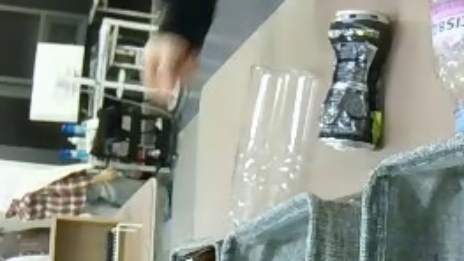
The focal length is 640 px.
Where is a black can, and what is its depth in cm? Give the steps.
Position in the image: (353, 76)
Endpoints: (350, 144), (363, 13)
Span in pixels = √((363 - 350)² + (144 - 13)²) = 132 px
Real span ≈ 12.4 cm
Distance from the camera = focal length · real span / span in pixels = 640 · 12.4 / 132 = 60.1 cm
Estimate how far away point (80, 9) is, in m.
5.94
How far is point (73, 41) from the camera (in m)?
5.91
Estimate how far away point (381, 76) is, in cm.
61.2
